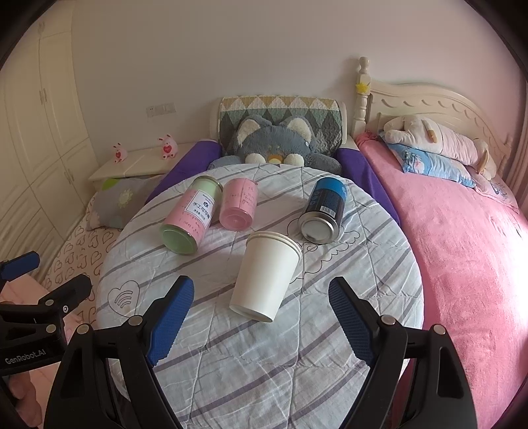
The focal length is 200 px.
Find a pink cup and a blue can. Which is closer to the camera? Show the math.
Pink cup: pixel (239, 206), depth ≈ 30.8 cm
Blue can: pixel (323, 211), depth ≈ 27.7 cm
Compare the depths: 27.7 < 30.8
Closer to the camera: blue can
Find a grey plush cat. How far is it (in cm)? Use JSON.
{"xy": [273, 147], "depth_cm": 89.4}
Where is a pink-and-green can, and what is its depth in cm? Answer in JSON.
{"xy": [191, 215], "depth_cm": 28.5}
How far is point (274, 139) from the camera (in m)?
0.884
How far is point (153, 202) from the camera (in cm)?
41.5
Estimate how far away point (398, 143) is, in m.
0.834
